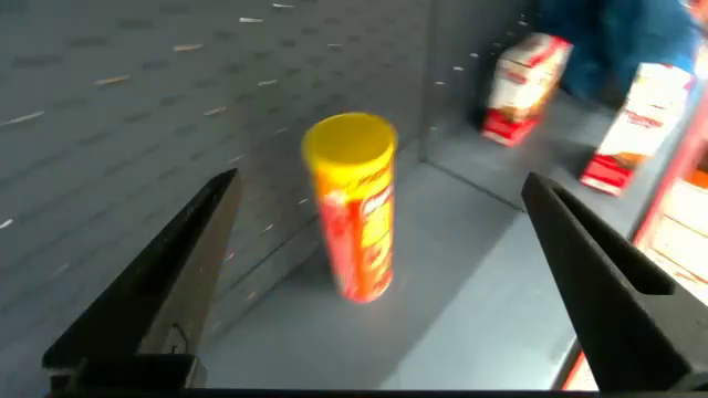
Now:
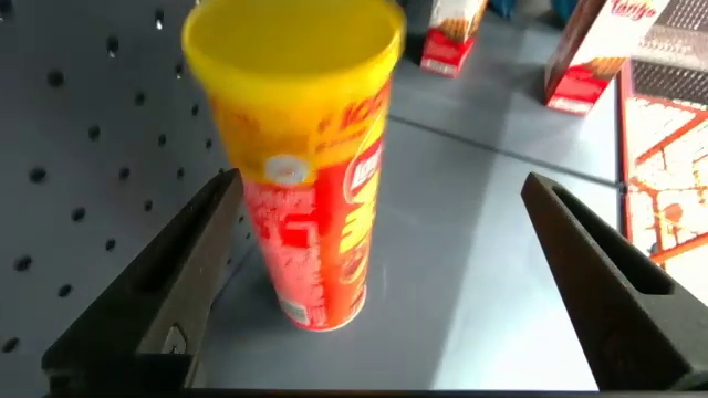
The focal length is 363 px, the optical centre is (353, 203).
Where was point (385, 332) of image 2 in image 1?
[393, 311]
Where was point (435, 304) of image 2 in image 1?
[431, 304]
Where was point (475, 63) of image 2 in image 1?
[532, 137]
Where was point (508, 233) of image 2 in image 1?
[504, 272]
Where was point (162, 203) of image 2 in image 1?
[283, 205]
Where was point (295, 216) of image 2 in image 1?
[339, 223]
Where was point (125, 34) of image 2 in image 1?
[285, 132]
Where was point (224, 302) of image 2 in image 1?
[304, 270]
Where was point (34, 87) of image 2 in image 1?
[250, 154]
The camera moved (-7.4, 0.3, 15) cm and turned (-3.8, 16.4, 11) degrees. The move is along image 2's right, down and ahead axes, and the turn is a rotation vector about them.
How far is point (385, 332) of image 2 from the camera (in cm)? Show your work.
Same point in image 1: (393, 311)
Lens distortion: small
With the camera's turn undone = (393, 311) rotated by (3.8, -16.4, -11) degrees = (307, 286)
Parallax in x = 307 - 385 = -78 px
Pixels from centre = 307 - 353 = -46 px
Depth = (focal length · move right - pixels from centre · move ahead) / parallax = (363 · (-7.4) - (-46) · 15) / (-78) = (-2686.2 - (-690)) / (-78) = -1996.2 / (-78) = 25.6 cm
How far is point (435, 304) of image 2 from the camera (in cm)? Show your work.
Same point in image 1: (431, 304)
Lens distortion: small
With the camera's turn undone = (431, 304) rotated by (3.8, -16.4, -11) degrees = (341, 270)
Parallax in x = 341 - 435 = -94 px
Pixels from centre = 341 - 353 = -12 px
Depth = (focal length · move right - pixels from centre · move ahead) / parallax = (363 · (-7.4) - (-12) · 15) / (-94) = (-2686.2 - (-180)) / (-94) = -2506.2 / (-94) = 26.7 cm
